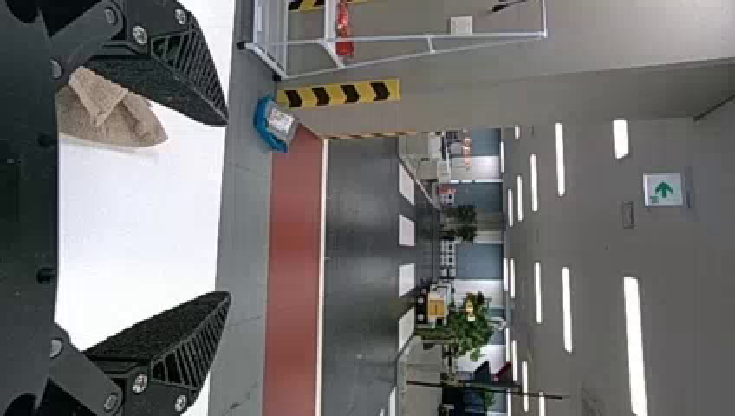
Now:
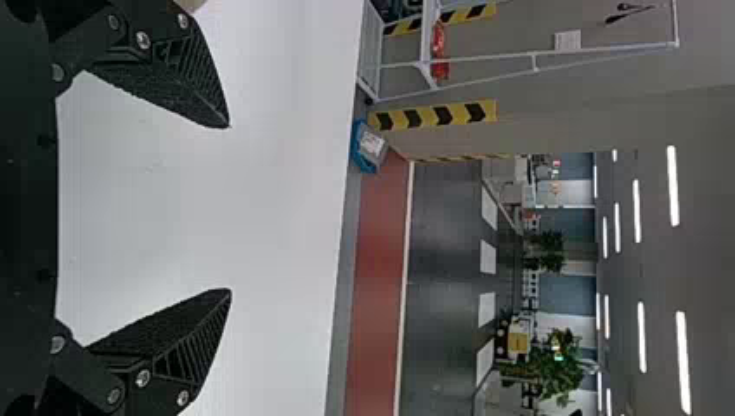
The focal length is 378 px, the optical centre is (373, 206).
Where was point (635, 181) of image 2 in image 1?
[532, 155]
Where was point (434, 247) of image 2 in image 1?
[351, 223]
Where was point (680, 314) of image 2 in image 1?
[565, 270]
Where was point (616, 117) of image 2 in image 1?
[503, 97]
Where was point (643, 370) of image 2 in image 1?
[539, 321]
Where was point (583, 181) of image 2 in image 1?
[491, 156]
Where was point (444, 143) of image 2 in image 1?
[353, 120]
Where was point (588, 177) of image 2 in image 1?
[496, 153]
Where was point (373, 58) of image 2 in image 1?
[279, 33]
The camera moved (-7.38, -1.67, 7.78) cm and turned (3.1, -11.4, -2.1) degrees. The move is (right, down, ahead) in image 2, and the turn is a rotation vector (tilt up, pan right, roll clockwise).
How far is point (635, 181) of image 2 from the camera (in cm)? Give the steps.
Same point in image 1: (532, 155)
Lens distortion: small
With the camera's turn undone = (532, 155) rotated by (-3.1, 11.4, 2.1) degrees = (630, 179)
Disparity in x = 630 - 635 = -5 px, too small to triangulate
Estimated depth: about 770.2 cm
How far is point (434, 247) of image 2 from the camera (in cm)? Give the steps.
Same point in image 1: (351, 223)
Lens distortion: small
With the camera's turn undone = (351, 223) rotated by (-3.1, 11.4, 2.1) degrees = (426, 244)
Disparity in x = 426 - 434 = -8 px, too small to triangulate
Estimated depth: about 388.6 cm
